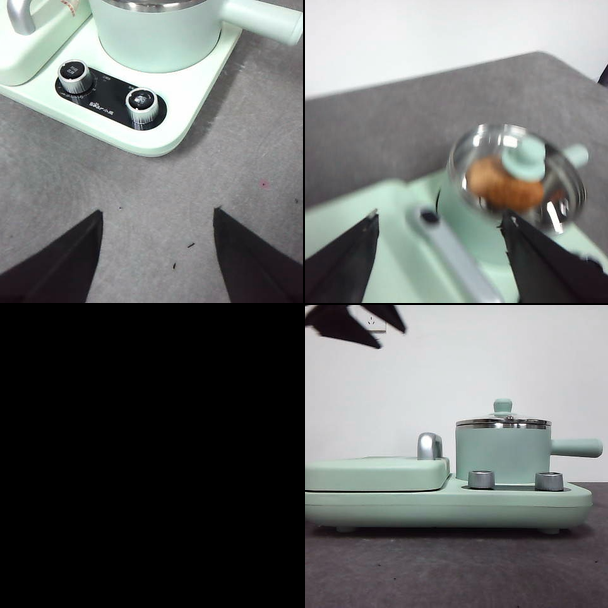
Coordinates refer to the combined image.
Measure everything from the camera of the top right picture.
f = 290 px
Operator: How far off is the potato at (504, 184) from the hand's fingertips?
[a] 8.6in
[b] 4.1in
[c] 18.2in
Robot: [a] 8.6in
